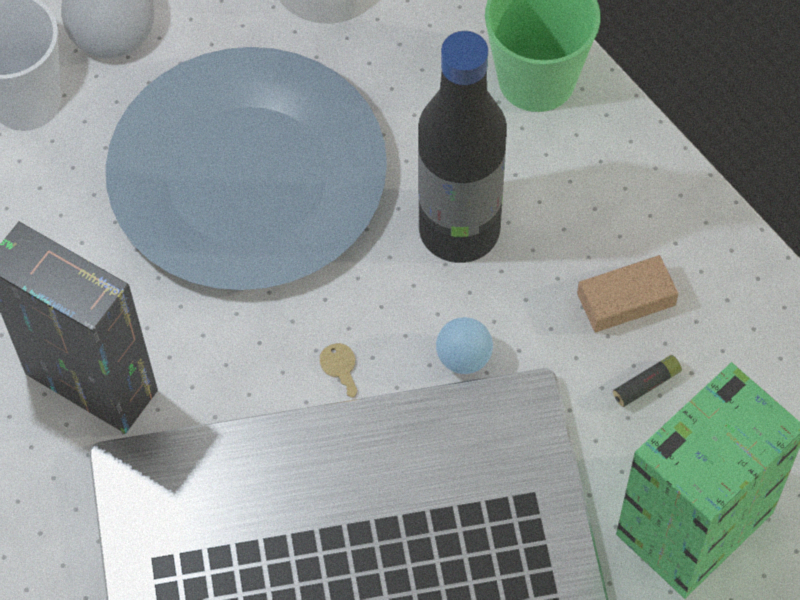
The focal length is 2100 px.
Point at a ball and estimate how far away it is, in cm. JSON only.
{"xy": [464, 345], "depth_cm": 144.9}
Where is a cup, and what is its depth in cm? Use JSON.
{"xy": [540, 40], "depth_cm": 159.3}
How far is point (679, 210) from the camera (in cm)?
153.9
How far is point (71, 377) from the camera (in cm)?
142.5
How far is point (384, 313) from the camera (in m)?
1.504
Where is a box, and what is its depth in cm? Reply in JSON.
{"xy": [627, 293], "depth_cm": 148.6}
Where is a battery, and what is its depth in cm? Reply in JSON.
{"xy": [647, 380], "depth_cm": 146.2}
